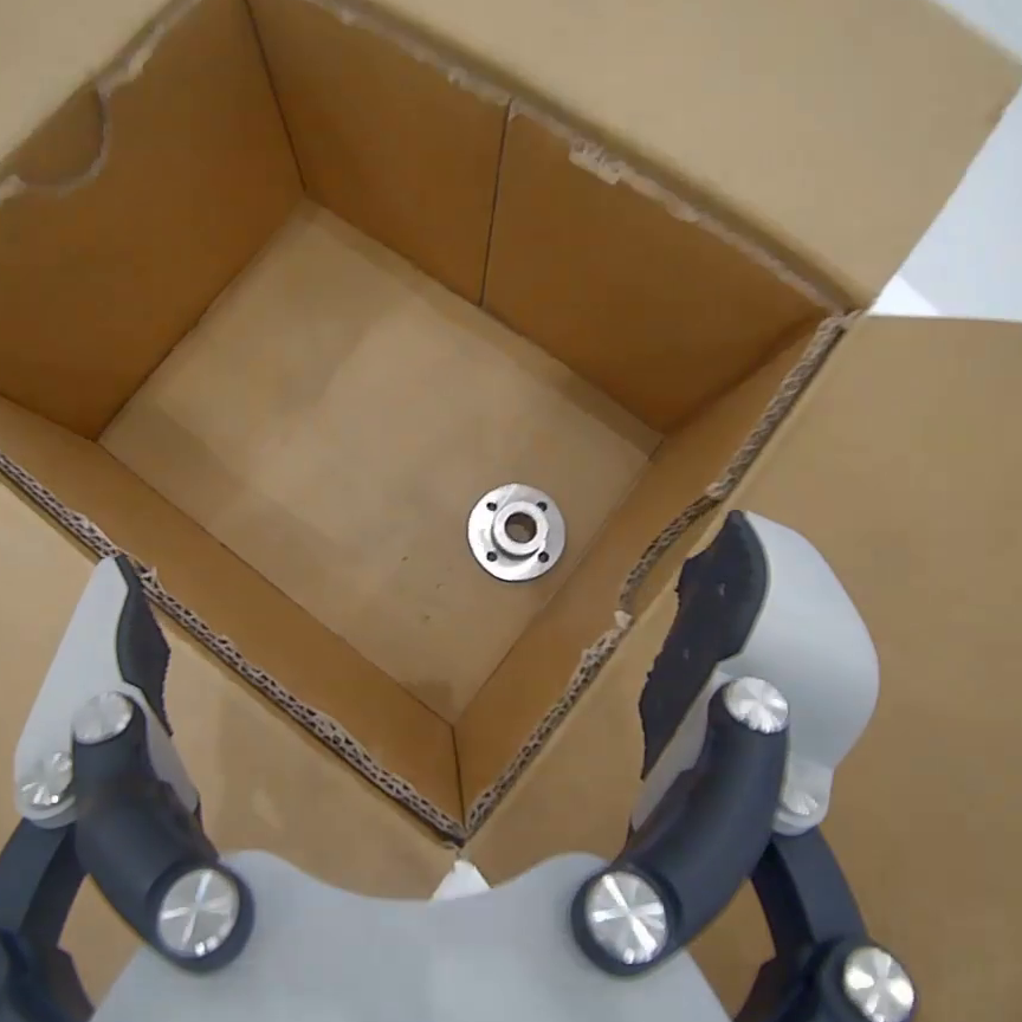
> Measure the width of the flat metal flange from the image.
A gripper closing on the flat metal flange needs an opening of about 0.058 m.
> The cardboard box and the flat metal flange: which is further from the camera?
Between the flat metal flange and the cardboard box, the one that lies farther from the camera is the flat metal flange.
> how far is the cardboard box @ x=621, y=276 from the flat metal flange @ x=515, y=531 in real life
Taking depth into account, the flat metal flange and the cardboard box are 0.151 m apart.
